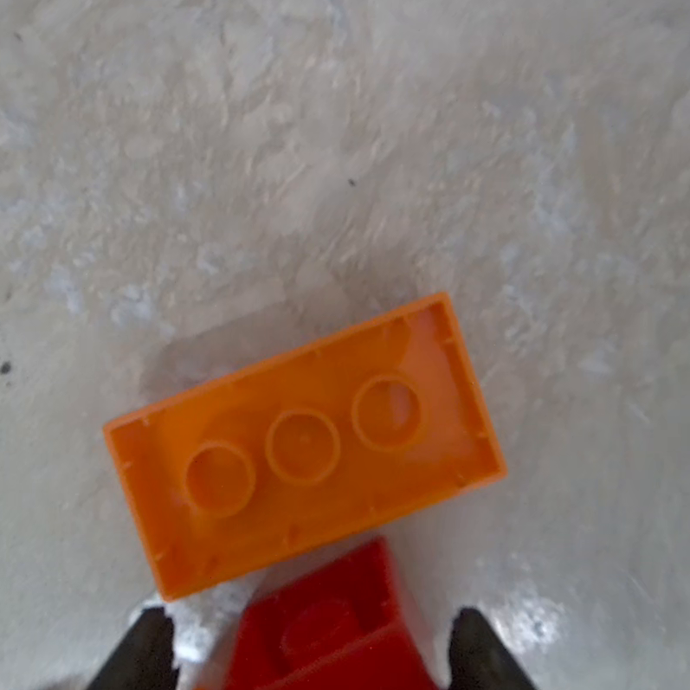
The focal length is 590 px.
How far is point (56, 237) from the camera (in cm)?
11.6
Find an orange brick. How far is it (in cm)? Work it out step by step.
Location: (347, 432)
Edge pixels: (132, 515), (476, 383)
Size in pixels = √((476 - 132)² + (515 - 383)²) = 368 px
Physical size ≈ 6.3 cm
Depth = focal length · physical size / size in pixels = 590 · 6.3 / 368 = 10.1 cm
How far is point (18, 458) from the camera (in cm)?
11.7
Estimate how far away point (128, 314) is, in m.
0.115
